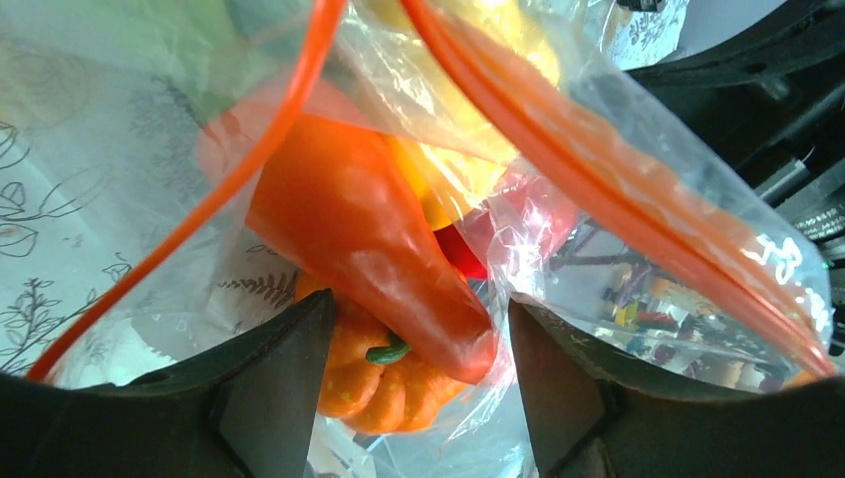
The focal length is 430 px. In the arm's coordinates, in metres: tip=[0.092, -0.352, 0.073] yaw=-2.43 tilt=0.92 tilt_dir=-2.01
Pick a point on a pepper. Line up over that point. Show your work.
Pepper: at (336, 214)
Spot straight below the gripper: (418, 297)
Offset right in the picture ≈ -0.022 m
Offset up in the picture ≈ 0.037 m
Picture right, in the arm's axes = (cos(yaw), sin(yaw)) = (cos(-2.43), sin(-2.43)) = (-0.757, -0.653)
Picture up, in the arm's axes = (-sin(yaw), cos(yaw)) = (0.653, -0.757)
Move = offset right × picture right + offset up × picture up = -0.022 × (-0.757, -0.653) + 0.037 × (0.653, -0.757) = (0.041, -0.014) m
New position = tip + move = (0.092, -0.352) + (0.041, -0.014) = (0.133, -0.366) m
Distance to move = √(0.041² + (-0.014)²) = 0.043 m
Lined up to begin with (within 0.02 m)? 0.043 ≥ 0.02, so no
